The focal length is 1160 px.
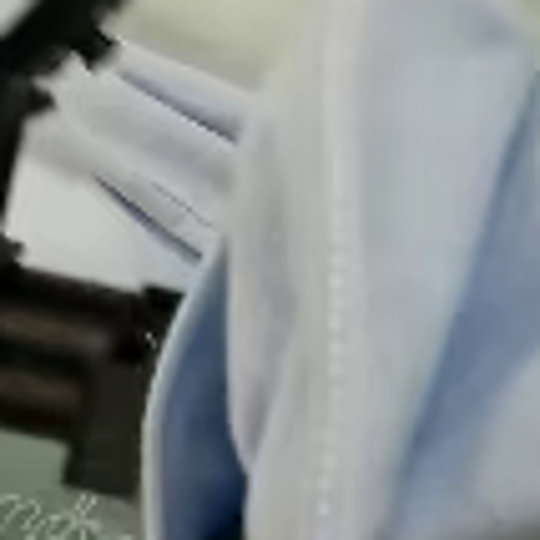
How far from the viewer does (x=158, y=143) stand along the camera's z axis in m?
0.529

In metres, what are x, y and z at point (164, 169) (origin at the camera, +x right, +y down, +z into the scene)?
(-0.048, -0.046, 0.528)

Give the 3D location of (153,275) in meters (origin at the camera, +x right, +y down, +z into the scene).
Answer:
(-0.053, 0.002, 0.528)

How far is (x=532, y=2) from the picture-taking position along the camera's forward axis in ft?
1.444

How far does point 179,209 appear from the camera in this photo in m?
0.523

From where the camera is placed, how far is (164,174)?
0.528 metres

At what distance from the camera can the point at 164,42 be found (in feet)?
1.723

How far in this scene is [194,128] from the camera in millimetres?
520

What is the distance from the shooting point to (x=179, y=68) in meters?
0.522

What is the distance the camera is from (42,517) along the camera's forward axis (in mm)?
561

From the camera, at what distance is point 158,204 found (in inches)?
20.81

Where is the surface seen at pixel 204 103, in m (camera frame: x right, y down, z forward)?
(-0.029, -0.074, 0.516)

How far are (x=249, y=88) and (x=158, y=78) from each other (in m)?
0.049
